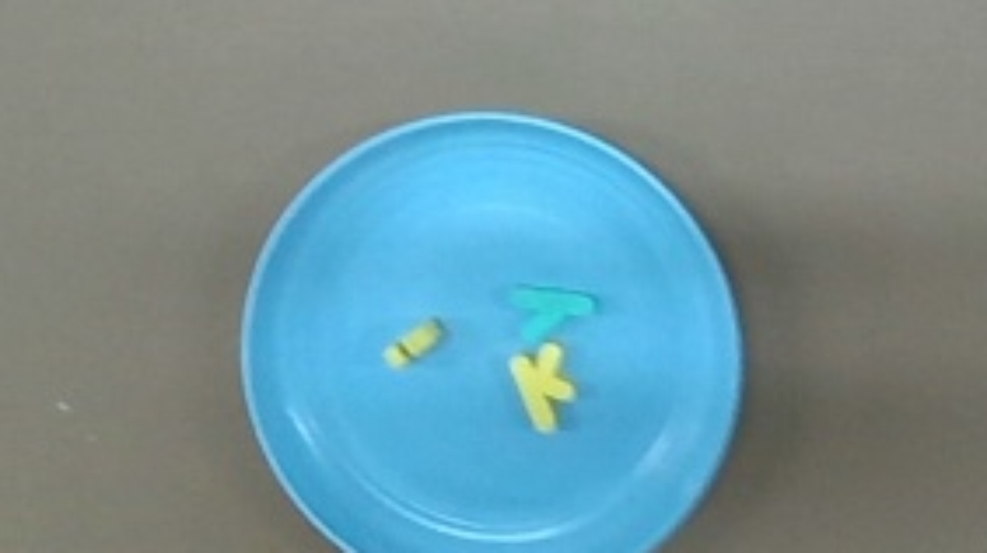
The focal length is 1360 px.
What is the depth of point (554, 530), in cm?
54.8
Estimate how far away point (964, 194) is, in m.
0.538
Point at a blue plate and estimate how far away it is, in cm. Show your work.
Location: (421, 463)
Edge pixels: (243, 357), (740, 357)
Size in the image = 740 − 243 = 497 px
Actual size ≈ 19.8 cm
Depth = focal length × actual size ÷ size in the image = 1360 × 19.8 ÷ 497 = 54.2 cm
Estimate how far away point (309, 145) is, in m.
0.557
